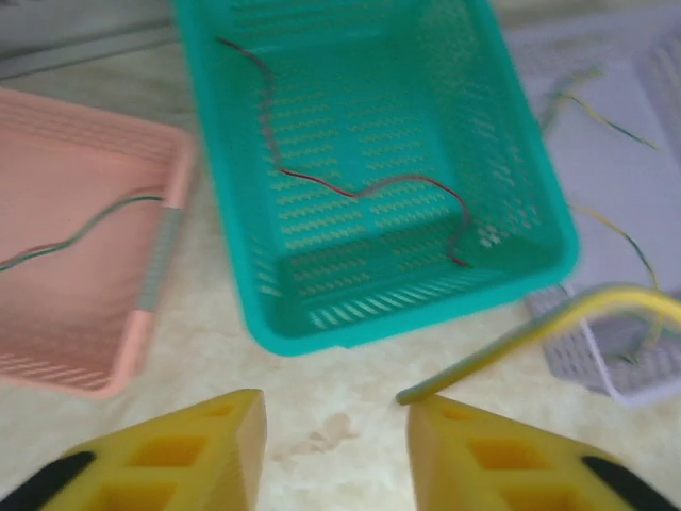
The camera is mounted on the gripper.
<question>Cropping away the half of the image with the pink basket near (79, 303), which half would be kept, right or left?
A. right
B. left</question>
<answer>A. right</answer>
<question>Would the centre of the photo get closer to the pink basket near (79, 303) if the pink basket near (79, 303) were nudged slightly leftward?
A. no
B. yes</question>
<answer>A. no</answer>
